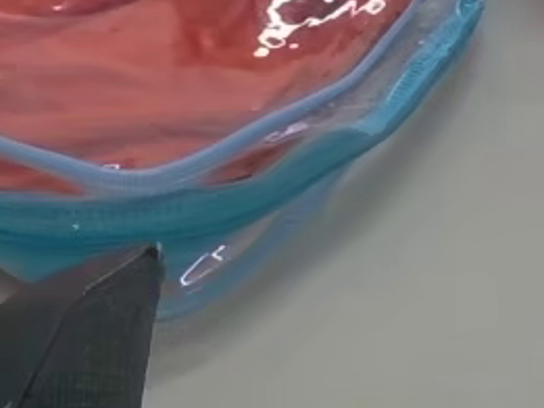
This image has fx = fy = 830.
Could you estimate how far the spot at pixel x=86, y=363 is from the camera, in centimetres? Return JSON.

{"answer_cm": 7.6}

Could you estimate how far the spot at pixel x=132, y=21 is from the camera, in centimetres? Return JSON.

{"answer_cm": 24.2}

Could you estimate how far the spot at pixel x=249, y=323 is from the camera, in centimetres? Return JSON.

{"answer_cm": 19.7}

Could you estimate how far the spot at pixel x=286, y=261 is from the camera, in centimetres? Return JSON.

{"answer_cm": 21.1}

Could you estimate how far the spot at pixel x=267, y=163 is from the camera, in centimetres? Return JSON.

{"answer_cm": 20.1}

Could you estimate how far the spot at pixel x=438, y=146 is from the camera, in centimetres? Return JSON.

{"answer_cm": 24.6}

